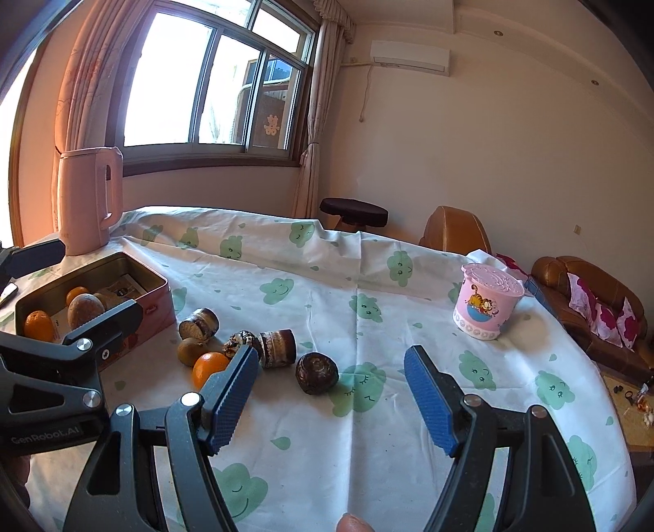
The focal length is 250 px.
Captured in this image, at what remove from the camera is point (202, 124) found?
4.020ft

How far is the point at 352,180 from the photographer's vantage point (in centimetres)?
238.7

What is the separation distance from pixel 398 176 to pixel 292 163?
39.67 inches

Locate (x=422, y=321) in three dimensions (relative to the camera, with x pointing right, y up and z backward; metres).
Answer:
(0.128, -0.055, -0.327)

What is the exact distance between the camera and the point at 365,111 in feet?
6.80

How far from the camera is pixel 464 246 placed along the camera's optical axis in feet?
3.67

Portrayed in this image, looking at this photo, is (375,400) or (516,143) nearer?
(375,400)

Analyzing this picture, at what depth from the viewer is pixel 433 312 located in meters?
0.35

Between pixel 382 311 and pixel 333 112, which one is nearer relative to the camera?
pixel 382 311

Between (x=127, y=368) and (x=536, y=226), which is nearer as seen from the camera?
(x=127, y=368)

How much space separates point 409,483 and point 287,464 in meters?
0.09

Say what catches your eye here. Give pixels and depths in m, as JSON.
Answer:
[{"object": "pink cup", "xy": [487, 304], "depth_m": 0.285}, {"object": "table", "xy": [368, 430], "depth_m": 0.172}, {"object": "dark round fruit", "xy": [317, 373], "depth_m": 0.198}, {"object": "brownish fruit", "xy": [189, 350], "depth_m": 0.189}, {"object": "tin tray", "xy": [158, 300], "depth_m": 0.213}]

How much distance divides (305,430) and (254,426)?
1.51 inches

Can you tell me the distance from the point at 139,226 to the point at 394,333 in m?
0.52

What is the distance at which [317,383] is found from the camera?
193 mm

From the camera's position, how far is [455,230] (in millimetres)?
1182

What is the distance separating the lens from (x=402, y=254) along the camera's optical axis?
0.41 meters

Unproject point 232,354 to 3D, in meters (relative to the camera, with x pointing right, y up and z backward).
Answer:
(-0.084, -0.063, -0.199)
